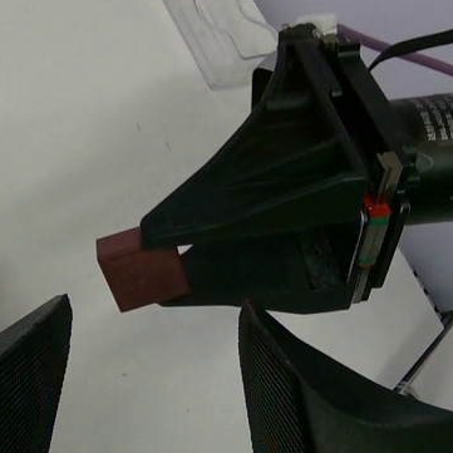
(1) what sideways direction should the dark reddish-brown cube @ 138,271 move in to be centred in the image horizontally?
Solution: right
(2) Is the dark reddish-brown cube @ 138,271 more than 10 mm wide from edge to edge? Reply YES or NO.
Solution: YES.
